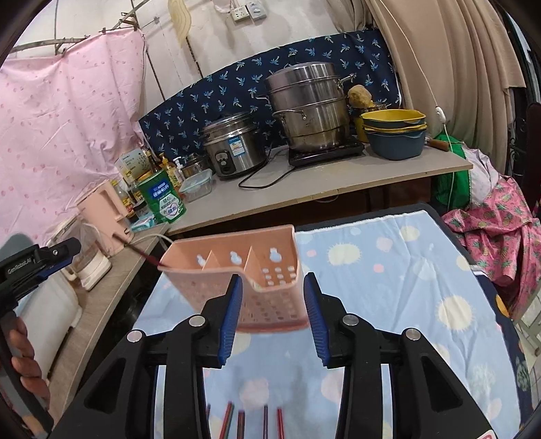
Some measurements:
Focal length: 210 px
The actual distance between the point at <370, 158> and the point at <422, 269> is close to 499 millimetres.
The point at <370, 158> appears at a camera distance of 670 millimetres.
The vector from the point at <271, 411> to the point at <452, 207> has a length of 885 millimetres.
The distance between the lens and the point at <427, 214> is 386 millimetres.
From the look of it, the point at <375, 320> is 248 millimetres from the camera.
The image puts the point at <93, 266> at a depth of 514 millimetres.
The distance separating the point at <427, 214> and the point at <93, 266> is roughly 966 millimetres.
